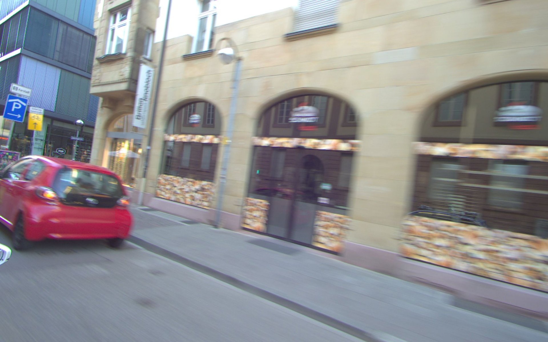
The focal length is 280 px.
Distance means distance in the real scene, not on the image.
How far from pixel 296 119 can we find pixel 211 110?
14.2 feet

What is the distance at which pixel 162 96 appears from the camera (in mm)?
10060

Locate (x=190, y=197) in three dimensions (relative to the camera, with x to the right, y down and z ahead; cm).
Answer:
(-272, 57, 906)

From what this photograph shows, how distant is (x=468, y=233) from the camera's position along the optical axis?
5.00 meters

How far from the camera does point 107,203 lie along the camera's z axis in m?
5.07

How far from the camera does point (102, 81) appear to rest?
11.2 m

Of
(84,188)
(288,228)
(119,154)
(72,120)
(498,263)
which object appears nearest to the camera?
(498,263)

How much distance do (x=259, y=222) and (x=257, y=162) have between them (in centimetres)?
170

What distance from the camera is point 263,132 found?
8.20m

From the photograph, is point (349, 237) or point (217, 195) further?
point (217, 195)

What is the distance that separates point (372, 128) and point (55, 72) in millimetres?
24345

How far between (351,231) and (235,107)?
4.43 metres

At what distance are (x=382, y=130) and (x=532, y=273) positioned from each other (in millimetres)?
3314

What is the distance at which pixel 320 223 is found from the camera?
21.4ft

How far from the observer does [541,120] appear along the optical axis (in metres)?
4.57

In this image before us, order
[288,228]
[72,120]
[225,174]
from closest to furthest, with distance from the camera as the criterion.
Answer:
[288,228] < [225,174] < [72,120]

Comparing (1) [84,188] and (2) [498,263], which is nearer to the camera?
(2) [498,263]

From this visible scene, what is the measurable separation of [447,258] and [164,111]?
30.4 feet

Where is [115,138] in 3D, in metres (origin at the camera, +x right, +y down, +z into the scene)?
(-6.84, -1.64, 12.02)

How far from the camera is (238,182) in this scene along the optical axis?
7.73 metres

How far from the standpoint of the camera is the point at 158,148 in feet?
32.8

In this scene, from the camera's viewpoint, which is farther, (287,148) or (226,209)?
(226,209)

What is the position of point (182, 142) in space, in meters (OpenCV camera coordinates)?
(-3.13, -1.18, 9.51)
